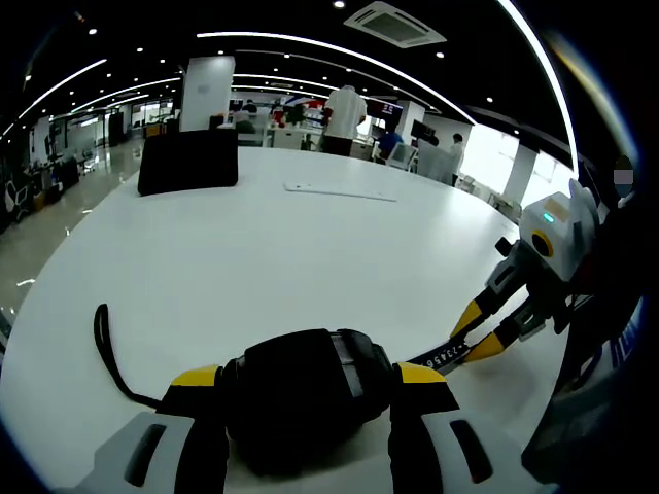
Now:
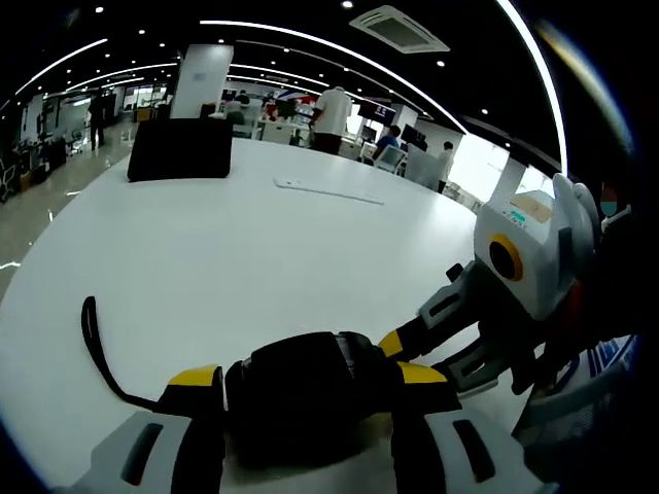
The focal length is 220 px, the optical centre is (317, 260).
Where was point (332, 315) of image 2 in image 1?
[348, 312]
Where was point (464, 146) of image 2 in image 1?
[474, 137]
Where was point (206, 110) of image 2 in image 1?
[214, 122]
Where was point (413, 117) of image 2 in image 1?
[421, 113]
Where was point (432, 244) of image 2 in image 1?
[449, 238]
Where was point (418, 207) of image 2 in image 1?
[433, 202]
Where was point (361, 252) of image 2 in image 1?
[375, 250]
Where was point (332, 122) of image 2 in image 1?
[341, 125]
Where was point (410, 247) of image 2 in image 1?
[426, 242]
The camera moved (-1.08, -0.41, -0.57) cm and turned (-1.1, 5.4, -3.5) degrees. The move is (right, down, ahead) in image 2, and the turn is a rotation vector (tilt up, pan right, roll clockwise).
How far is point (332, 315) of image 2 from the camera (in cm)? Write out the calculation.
In image 1: (348, 312)
Lens distortion: small
Without the rotation = (348, 312) rotated by (1.1, -5.4, 3.5) degrees = (324, 308)
Parallax in x = 324 − 332 = -8 px, too small to triangulate
Depth ≈ 21.0 cm
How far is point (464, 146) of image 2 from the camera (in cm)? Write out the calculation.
In image 1: (474, 137)
Lens distortion: too large to triangulate
Depth ≈ 423.0 cm
